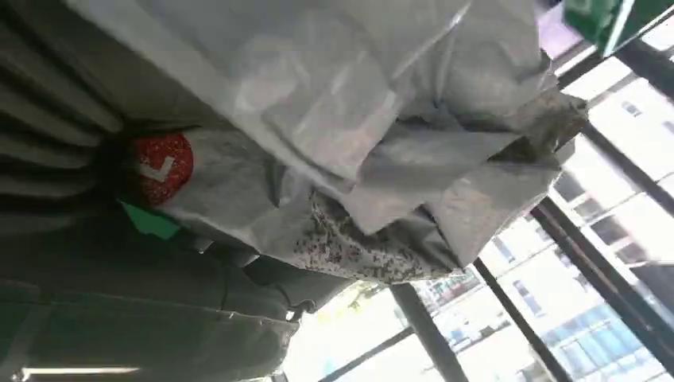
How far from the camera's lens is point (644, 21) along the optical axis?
56.1 cm
